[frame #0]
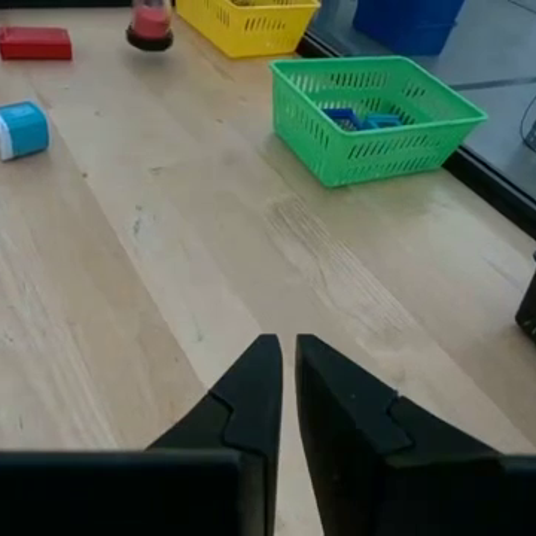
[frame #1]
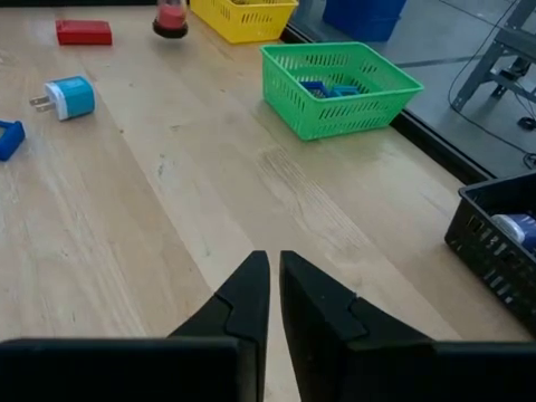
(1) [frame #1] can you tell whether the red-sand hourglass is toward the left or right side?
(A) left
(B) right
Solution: A
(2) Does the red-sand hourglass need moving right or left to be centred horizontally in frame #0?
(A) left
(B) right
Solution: B
